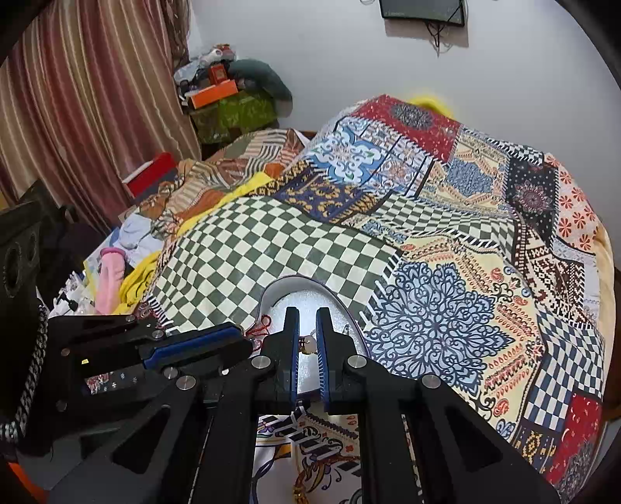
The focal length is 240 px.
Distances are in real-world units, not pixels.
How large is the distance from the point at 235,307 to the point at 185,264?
0.090 meters

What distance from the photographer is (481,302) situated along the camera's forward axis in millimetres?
173

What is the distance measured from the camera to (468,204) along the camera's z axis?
329 millimetres

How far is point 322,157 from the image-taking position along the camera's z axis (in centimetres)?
38.4

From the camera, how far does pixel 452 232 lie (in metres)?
0.234

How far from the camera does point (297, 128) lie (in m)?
1.551

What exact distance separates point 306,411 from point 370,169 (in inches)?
15.02

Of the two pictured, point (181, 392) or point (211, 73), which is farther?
point (211, 73)

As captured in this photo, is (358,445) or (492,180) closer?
(358,445)

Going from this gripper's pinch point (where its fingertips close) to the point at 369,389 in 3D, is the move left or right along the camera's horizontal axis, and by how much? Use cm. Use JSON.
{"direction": "right", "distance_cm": 2.0}

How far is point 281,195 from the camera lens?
1.006ft

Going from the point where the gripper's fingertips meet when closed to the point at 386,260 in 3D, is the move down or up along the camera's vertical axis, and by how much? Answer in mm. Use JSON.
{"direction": "up", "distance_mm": 33}

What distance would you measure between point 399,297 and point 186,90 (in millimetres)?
1790

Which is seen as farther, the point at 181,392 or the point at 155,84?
the point at 155,84

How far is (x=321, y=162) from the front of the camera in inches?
14.96

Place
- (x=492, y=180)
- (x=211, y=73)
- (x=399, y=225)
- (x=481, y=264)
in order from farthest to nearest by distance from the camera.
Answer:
(x=211, y=73)
(x=492, y=180)
(x=399, y=225)
(x=481, y=264)

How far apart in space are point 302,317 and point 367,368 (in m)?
0.114

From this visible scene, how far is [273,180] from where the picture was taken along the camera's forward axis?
1.111 ft

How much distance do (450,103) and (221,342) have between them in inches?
52.66

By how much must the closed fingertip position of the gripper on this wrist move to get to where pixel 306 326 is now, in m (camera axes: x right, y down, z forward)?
(0.002, 0.017, 0.050)

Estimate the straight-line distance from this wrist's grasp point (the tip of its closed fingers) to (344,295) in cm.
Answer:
8.6

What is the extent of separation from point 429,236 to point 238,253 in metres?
0.211

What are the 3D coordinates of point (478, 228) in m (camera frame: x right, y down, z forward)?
(0.211, -0.033, 0.230)

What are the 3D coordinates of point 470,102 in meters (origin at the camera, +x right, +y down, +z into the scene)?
(0.817, -0.748, 0.764)

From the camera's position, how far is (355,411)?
6.6 cm

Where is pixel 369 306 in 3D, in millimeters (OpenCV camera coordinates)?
(57, 42, 195)

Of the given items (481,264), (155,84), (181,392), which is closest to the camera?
(181,392)
